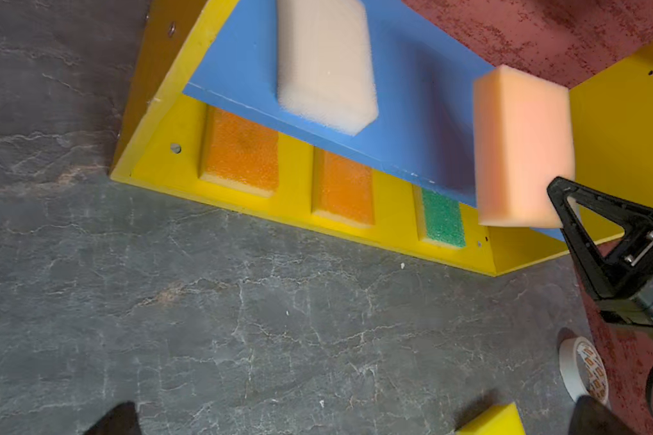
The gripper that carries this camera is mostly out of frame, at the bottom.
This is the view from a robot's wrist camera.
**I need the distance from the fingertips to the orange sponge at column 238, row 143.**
My estimate: 332 millimeters.

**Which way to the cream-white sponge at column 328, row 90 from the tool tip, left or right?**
Left.

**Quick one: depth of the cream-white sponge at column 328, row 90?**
Close to 293 millimeters.

